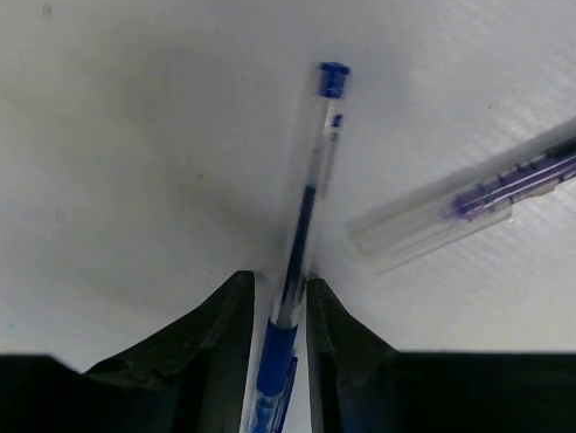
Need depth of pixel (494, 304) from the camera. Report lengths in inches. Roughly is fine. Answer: about 6 inches
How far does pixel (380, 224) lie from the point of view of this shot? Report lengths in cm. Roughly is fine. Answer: about 14 centimetres
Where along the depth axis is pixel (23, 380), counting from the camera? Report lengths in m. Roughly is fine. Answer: about 0.03 metres
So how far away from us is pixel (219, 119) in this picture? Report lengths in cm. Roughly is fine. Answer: about 13 centimetres
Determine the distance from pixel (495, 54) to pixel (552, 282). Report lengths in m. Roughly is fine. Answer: about 0.07 metres
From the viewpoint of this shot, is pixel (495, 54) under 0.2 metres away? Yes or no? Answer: yes
